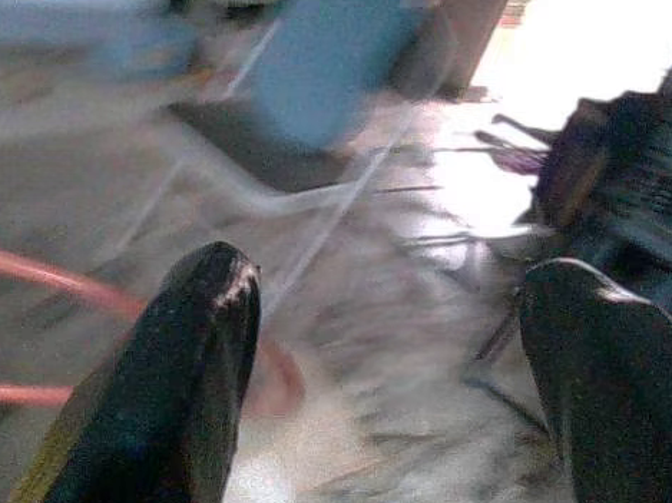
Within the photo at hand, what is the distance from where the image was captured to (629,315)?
0.244 ft

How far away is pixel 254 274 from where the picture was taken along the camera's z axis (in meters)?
0.099

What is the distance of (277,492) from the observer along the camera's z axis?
3.193 ft

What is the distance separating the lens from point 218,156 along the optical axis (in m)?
1.021

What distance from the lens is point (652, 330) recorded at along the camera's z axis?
0.071m

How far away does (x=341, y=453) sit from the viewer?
1.072 meters

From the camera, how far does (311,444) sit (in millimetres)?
1065
